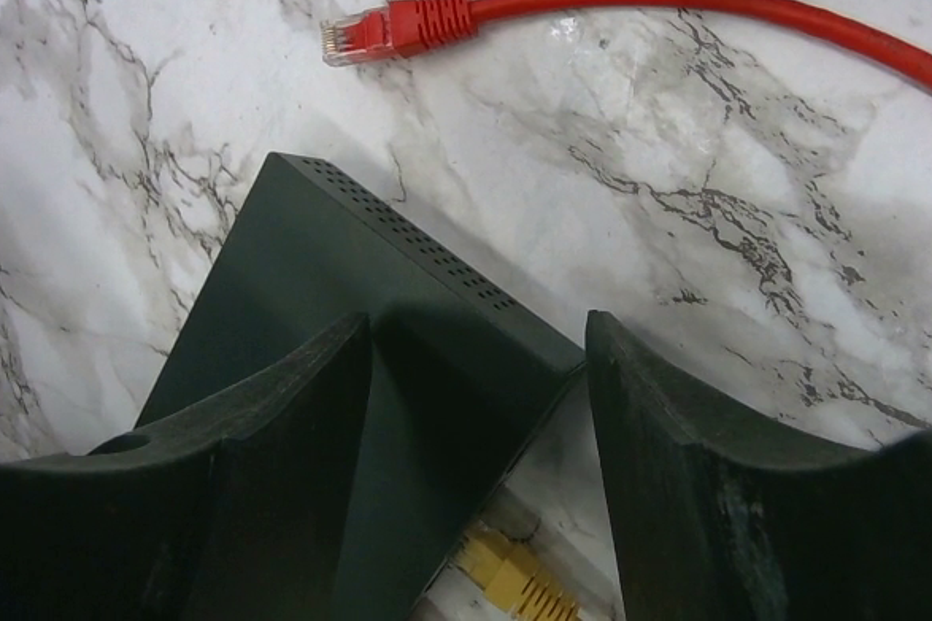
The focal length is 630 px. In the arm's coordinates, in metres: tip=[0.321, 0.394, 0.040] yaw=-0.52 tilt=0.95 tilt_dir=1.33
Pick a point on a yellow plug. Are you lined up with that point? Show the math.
Yellow plug: at (510, 574)
Where the gripper would land, going straight down: (477, 325)
Offset right in the image ≈ 0.004 m
Offset up in the image ≈ -0.062 m
Image right, in the arm's axes = (cos(yaw), sin(yaw)) = (cos(-0.52), sin(-0.52)) = (0.868, -0.497)
Image up, in the arm's axes = (-sin(yaw), cos(yaw)) = (0.497, 0.868)
Move = offset right · image right + offset up · image up = 0.004 · (0.868, -0.497) + (-0.062) · (0.497, 0.868) = (-0.027, -0.056) m
Goal = tip + move = (0.321, 0.394) + (-0.027, -0.056) = (0.294, 0.338) m
Length of the move = √((-0.027)² + (-0.056)²) = 0.062 m
Lined up (within 0.02 m)? 0.062 ≥ 0.02, so no
